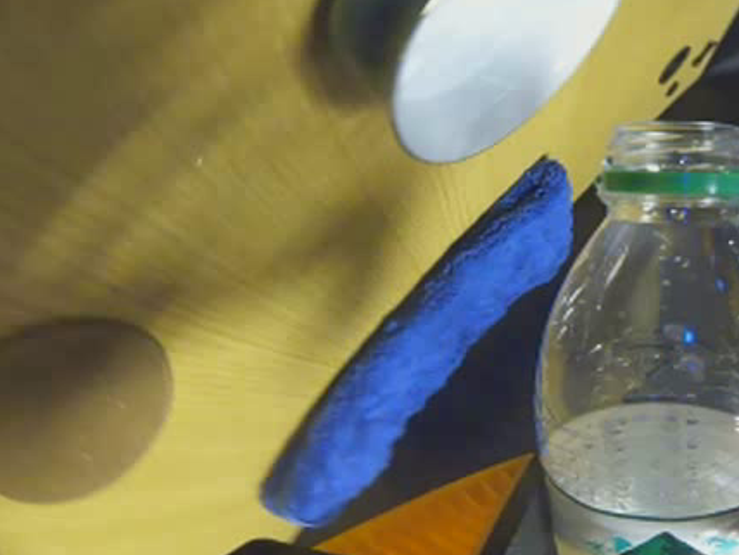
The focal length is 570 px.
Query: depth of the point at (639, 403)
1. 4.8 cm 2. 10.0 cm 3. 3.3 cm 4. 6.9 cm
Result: 2
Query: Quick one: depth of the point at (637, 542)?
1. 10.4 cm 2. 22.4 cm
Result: 1
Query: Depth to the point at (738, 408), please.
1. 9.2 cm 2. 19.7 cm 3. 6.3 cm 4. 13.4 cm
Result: 1
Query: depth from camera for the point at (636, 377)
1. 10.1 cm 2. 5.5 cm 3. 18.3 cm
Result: 1
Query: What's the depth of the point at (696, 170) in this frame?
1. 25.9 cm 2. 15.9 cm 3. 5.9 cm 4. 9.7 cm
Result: 4
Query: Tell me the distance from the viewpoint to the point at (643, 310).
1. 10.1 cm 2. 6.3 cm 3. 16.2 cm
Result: 1
